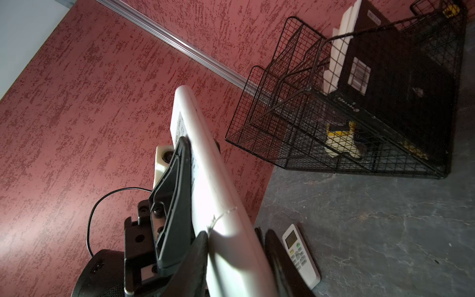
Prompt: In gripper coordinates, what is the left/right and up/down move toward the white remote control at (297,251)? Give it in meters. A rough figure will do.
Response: The in-plane displacement from the gripper axis to the white remote control at (297,251) amounts to 0.15 m to the right and 0.30 m down.

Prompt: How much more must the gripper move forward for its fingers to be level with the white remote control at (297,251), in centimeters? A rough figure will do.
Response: The white remote control at (297,251) is 18 cm ahead.

